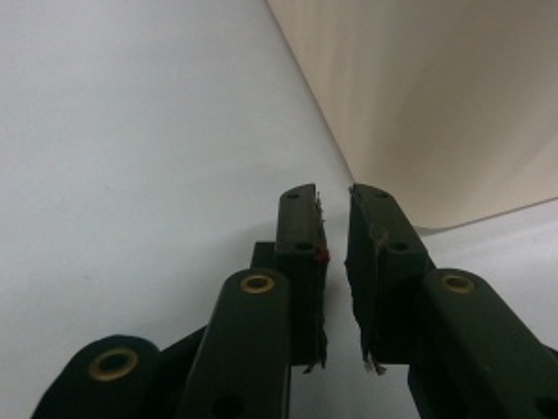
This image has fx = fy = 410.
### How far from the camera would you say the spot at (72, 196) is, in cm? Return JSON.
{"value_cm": 13.6}

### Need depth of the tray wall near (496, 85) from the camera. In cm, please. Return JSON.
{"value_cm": 7.3}

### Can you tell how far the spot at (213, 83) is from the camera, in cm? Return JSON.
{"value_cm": 16.6}

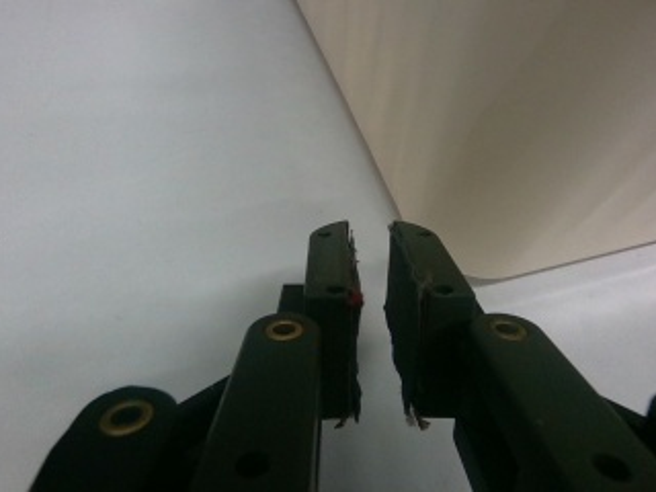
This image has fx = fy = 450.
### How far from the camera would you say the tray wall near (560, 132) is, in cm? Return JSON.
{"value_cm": 8.0}

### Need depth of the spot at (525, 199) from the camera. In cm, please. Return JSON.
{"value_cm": 9.7}

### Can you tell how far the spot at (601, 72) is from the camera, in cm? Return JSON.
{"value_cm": 6.8}

